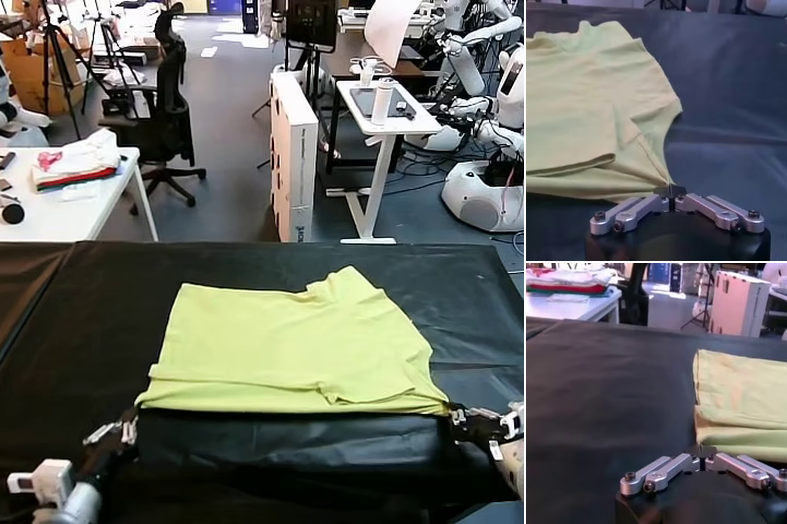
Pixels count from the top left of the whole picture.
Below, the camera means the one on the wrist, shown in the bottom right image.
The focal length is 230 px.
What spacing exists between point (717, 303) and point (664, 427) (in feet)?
5.300

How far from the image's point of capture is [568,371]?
0.417 meters

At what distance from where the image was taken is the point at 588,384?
38.4cm

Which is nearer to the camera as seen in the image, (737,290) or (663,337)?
(663,337)

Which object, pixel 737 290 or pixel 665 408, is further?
pixel 737 290

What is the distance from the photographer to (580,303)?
855mm

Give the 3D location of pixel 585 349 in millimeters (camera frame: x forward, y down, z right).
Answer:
(500, -90, -142)

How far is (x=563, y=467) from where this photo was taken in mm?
245

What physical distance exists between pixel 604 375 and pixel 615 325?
27.5 centimetres

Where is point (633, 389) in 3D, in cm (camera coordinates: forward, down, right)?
(37.5, -0.6, -3.3)

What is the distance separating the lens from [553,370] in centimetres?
41.7

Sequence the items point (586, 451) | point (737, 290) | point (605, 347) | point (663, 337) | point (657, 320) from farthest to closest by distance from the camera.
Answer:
point (657, 320) → point (737, 290) → point (663, 337) → point (605, 347) → point (586, 451)

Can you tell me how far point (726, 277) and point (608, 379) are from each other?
1365 millimetres

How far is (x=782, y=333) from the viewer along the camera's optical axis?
11.226 feet

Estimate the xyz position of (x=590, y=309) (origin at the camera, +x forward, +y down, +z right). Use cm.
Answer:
(79.8, -27.4, -21.0)

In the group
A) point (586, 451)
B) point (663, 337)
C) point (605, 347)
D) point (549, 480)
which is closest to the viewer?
point (549, 480)

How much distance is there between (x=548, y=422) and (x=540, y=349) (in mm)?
244

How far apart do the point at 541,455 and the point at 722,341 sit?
47.7 cm

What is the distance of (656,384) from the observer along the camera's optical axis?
1.282 ft

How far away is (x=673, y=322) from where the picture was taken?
3.654 m

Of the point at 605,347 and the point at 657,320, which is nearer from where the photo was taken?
the point at 605,347

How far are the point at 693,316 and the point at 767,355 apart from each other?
145.25 inches

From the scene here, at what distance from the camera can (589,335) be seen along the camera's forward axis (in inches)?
22.41
